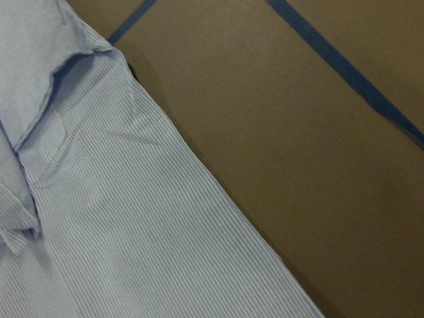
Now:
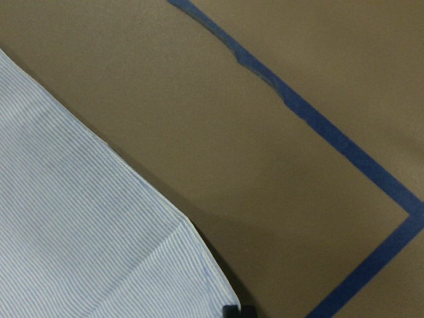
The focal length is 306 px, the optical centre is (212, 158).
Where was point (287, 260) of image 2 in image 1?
out of view
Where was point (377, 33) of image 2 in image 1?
out of view
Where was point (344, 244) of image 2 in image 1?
out of view
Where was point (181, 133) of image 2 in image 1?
[365, 254]
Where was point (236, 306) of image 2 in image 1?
out of view
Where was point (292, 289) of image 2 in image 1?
out of view
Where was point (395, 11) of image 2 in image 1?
out of view
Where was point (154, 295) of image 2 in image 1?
out of view
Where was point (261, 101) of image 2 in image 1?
out of view
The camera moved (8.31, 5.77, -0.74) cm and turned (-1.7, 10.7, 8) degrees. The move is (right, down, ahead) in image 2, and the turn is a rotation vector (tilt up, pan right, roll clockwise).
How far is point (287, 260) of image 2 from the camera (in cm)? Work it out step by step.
In image 1: out of view, so can't triangulate
Depth by eye ≈ 18.8 cm
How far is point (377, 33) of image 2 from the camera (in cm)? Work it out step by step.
In image 1: out of view, so can't triangulate
Depth by eye ≈ 18.7 cm
